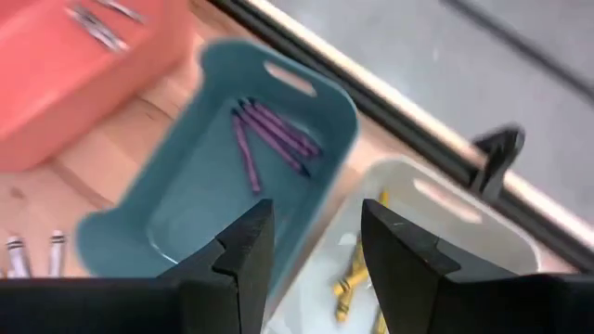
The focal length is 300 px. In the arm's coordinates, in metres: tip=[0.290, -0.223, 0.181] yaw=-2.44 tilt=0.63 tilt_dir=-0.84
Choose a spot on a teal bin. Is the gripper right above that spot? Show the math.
Teal bin: pixel (186, 223)
Where the gripper would land: (311, 237)
Offset right in the image ≈ -0.117 m
Offset up in the image ≈ 0.012 m
Image right, in the arm's axes = (cos(yaw), sin(yaw)) = (cos(-2.44), sin(-2.44)) = (-0.764, -0.645)
Image up, in the arm's axes = (-sin(yaw), cos(yaw)) = (0.645, -0.764)
Move = offset right × image right + offset up × image up = -0.117 × (-0.764, -0.645) + 0.012 × (0.645, -0.764) = (0.097, 0.066) m
New position = tip + move = (0.290, -0.223) + (0.097, 0.066) = (0.387, -0.157) m
Distance to move = √(0.097² + 0.066²) = 0.117 m
Lined up (within 0.02 m)? 0.117 ≥ 0.02, so no
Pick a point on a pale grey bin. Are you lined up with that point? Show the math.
Pale grey bin: pixel (445, 223)
Where the gripper would land: (311, 237)
Offset right in the image ≈ 0.120 m
Offset up in the image ≈ 0.011 m
Image right, in the arm's axes = (cos(yaw), sin(yaw)) = (cos(-2.44), sin(-2.44)) = (-0.764, -0.645)
Image up, in the arm's axes = (-sin(yaw), cos(yaw)) = (0.645, -0.764)
Move = offset right × image right + offset up × image up = 0.120 × (-0.764, -0.645) + 0.011 × (0.645, -0.764) = (-0.085, -0.086) m
New position = tip + move = (0.290, -0.223) + (-0.085, -0.086) = (0.205, -0.309) m
Distance to move = √((-0.085)² + (-0.086)²) = 0.121 m
Lined up (within 0.02 m)? 0.121 ≥ 0.02, so no
